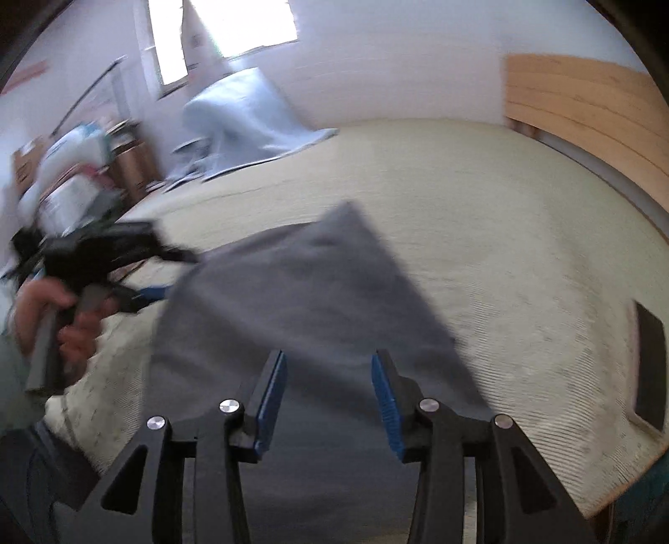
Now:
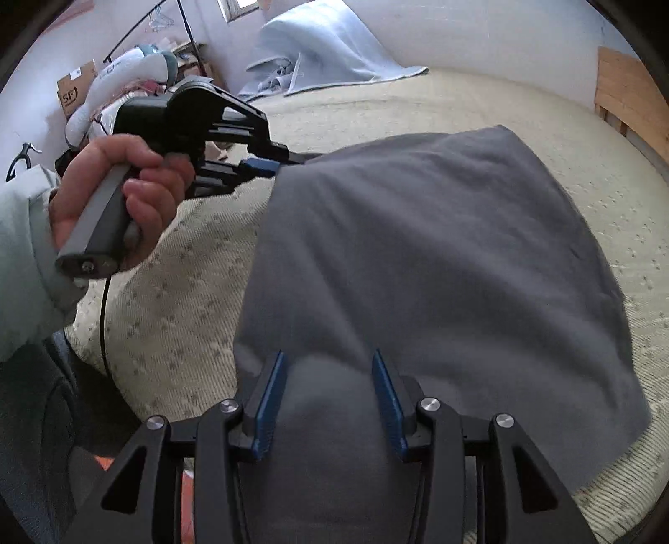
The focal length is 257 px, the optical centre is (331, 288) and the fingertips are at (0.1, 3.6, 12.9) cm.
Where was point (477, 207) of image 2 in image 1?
[299, 294]
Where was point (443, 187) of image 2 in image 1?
[277, 280]
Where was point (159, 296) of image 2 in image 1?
[105, 388]
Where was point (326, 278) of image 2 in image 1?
[185, 376]
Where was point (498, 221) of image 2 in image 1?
[315, 304]
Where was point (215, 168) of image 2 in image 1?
[123, 291]
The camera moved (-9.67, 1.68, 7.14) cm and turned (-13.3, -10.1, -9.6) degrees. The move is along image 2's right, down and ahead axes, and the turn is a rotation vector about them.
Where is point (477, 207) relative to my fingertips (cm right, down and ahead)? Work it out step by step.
Match in image 1: (299, 294)
Lens distortion: too large to triangulate
Depth by eye: about 15.8 cm
Right of the camera: about 10.6 cm
Down from the camera: about -5.9 cm
From the fingertips = (right, down, depth) - fingertips = (10.6, -5.9, 15.8) - (0.1, 3.6, 12.9) = (10.5, -9.5, 2.9) cm
Is that point where the fingertips would close? no
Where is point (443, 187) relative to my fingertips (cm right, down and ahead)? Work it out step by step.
Match in image 1: (277, 280)
Lens distortion: too large to triangulate
Depth by eye: about 17.1 cm
Right of the camera: about 8.5 cm
Down from the camera: about -7.7 cm
From the fingertips = (right, down, depth) - fingertips = (8.5, -7.7, 17.1) - (0.1, 3.6, 12.9) = (8.4, -11.3, 4.2) cm
Is that point where the fingertips would close? no
